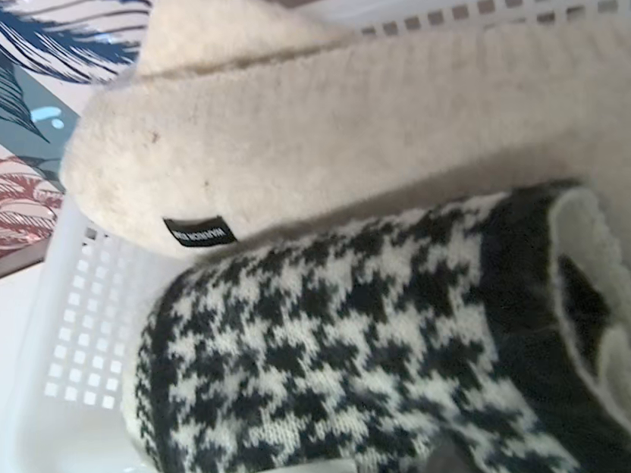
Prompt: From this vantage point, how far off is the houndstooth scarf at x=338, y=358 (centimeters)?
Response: 20.8

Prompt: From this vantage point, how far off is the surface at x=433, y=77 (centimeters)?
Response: 22.7

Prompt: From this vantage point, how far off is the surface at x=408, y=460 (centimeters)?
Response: 21.2

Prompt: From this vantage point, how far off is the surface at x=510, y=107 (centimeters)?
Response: 21.3

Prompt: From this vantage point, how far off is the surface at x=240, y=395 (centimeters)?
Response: 23.2

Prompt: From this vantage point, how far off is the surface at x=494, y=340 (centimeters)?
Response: 16.9

